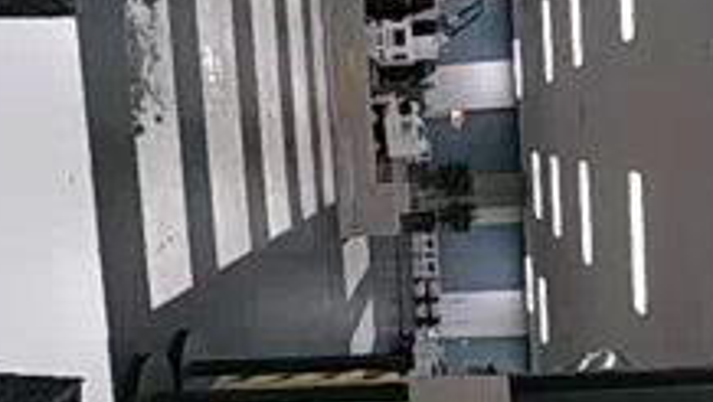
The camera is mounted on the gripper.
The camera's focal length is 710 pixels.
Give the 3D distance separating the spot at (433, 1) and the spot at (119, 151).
806 cm
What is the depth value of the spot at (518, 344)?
1418 cm
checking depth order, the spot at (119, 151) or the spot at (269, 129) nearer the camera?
the spot at (119, 151)
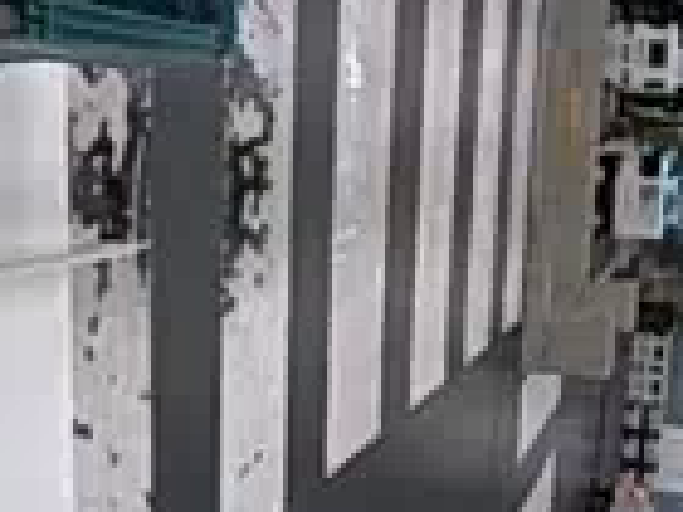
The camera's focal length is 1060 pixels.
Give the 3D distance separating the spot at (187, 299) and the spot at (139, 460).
37 cm
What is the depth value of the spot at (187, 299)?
231 cm
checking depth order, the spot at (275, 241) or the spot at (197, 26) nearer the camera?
the spot at (197, 26)
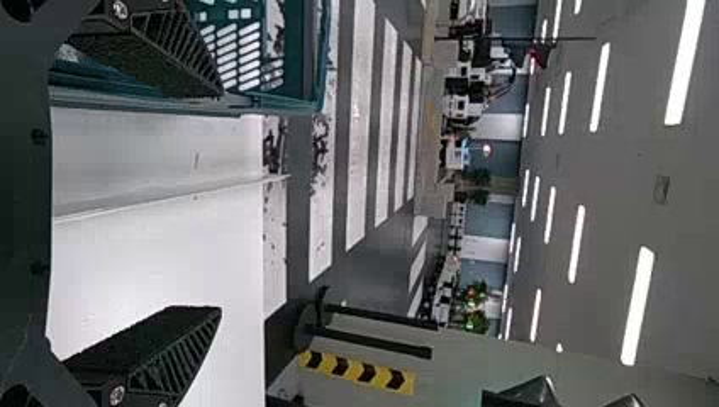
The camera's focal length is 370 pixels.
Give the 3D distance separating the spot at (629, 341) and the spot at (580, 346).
168 cm
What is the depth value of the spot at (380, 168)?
416 cm
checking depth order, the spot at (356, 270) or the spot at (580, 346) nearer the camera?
the spot at (356, 270)
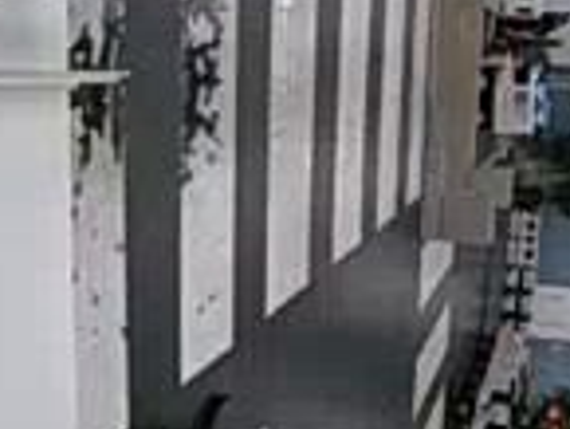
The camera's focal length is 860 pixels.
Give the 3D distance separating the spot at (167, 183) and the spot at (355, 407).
290 cm
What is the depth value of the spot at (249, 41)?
294 cm
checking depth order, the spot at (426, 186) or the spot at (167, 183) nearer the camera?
the spot at (167, 183)
